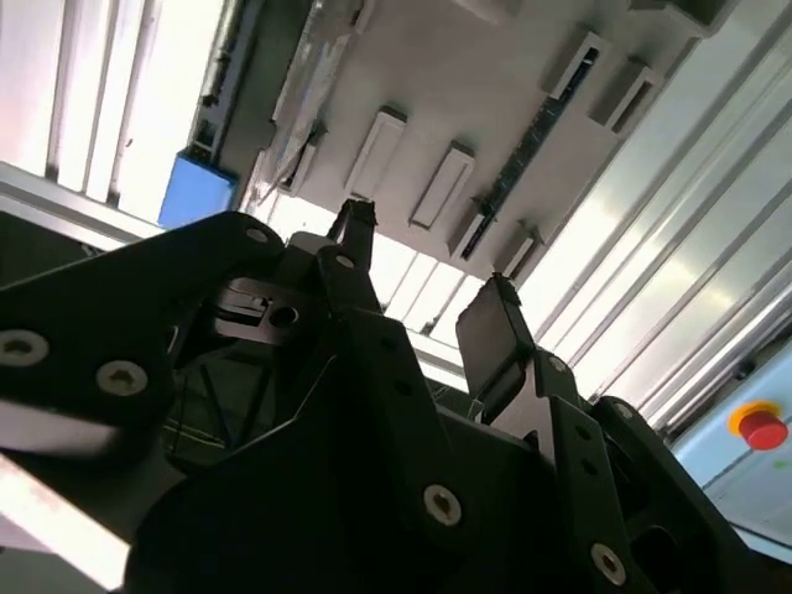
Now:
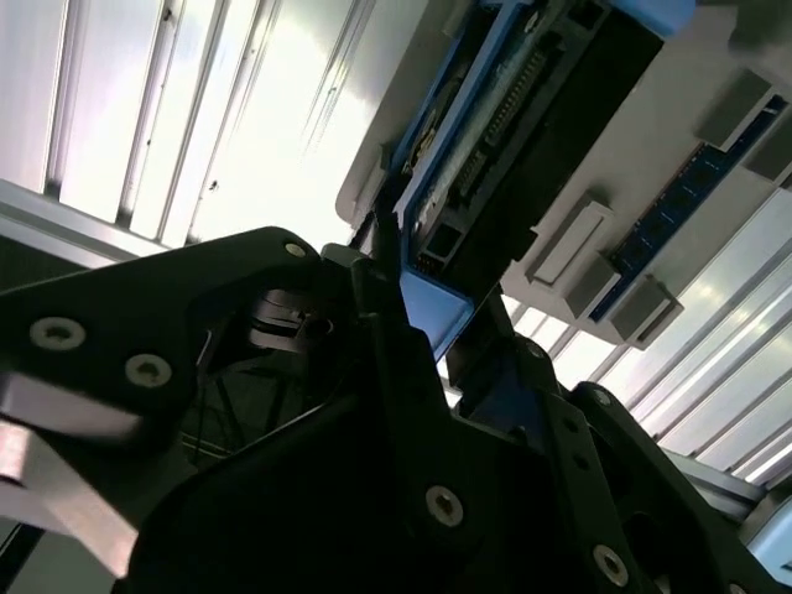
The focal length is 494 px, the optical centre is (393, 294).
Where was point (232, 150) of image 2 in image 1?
[140, 110]
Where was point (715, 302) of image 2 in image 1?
[590, 247]
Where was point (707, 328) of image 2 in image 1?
[586, 273]
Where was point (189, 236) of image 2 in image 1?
[113, 191]
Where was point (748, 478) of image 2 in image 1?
[648, 421]
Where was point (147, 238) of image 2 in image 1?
[74, 191]
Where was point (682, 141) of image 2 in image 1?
[531, 94]
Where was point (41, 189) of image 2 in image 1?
out of view
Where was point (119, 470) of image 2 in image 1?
on the gripper
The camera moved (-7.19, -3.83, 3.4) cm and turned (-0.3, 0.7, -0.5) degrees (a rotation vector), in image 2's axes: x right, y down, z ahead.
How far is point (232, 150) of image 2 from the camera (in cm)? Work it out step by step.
Same point in image 1: (140, 110)
Lens distortion: small
Corrected for the turn = (140, 110) rotated by (0.3, -0.7, 0.5) degrees = (133, 104)
Shift in x = 133 - 232 = -99 px
Pixels from centre = 133 - 393 = -260 px
Depth = (focal length * move right - pixels from centre * move ahead) / shift = (494 * (-7.19) - (-260) * 3.4) / (-99) = (-3551.86 - (-884)) / (-99) = -2667.86 / (-99) = 26.9 cm
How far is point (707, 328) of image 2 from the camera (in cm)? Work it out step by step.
Same point in image 1: (586, 273)
Lens distortion: small
Corrected for the turn = (586, 273) rotated by (0.3, -0.7, 0.5) degrees = (579, 272)
Shift in x = 579 - 707 = -128 px
Pixels from centre = 579 - 393 = 186 px
Depth = (focal length * move right - pixels from centre * move ahead) / shift = (494 * (-7.19) - 186 * 3.4) / (-128) = (-3551.86 - 632.4) / (-128) = -4184.26 / (-128) = 32.7 cm
